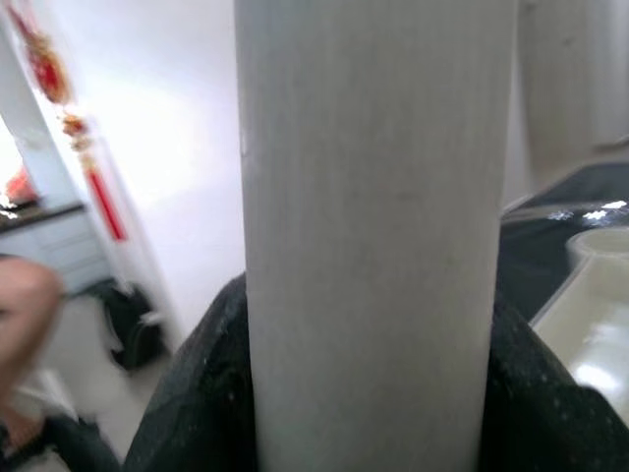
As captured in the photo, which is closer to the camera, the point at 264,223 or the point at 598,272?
the point at 264,223

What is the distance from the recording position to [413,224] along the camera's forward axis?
2.02 inches

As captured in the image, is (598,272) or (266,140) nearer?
(266,140)

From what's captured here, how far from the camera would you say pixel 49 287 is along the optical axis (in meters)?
0.928

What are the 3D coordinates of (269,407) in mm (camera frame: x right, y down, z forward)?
(-7, 25, 59)

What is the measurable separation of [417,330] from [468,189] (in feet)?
0.065

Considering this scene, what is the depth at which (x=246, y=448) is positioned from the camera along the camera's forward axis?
0.061m

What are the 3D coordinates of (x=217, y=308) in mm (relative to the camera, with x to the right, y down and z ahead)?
(-16, 12, 69)

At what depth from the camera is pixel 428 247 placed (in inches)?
2.04

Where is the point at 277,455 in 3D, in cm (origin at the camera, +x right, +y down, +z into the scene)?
(-0.6, 3.3, 6.1)

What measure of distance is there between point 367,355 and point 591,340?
0.250 m

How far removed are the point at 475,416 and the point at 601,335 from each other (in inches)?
9.33

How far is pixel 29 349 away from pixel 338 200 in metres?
1.091

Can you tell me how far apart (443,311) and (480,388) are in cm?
1.6

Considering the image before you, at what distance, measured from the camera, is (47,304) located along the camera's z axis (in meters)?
0.924

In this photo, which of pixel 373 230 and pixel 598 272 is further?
pixel 598 272

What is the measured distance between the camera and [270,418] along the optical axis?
0.060 m

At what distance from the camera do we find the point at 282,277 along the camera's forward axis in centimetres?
5.5

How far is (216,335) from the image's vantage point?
0.062m

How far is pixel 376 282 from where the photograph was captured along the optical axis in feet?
0.169
